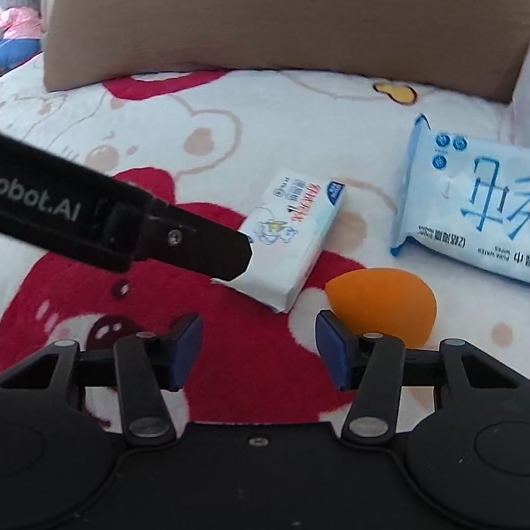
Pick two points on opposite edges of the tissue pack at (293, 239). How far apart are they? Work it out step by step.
True size ≈ 4.4 cm
Opposite edges: (246, 216), (320, 253)
Apparent size = √((320 − 246)² + (253 − 216)²) = 83 px
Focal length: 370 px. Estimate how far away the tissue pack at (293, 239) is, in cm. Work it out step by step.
Distance = focal length × true size ÷ apparent size = 370 × 4.4 ÷ 83 = 19.6 cm
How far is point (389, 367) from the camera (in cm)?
8.1
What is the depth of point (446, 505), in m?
0.04
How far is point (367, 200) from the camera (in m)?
0.21
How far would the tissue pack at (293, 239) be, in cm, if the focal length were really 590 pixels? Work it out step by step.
Distance = focal length × true size ÷ apparent size = 590 × 4.4 ÷ 83 = 31.3 cm
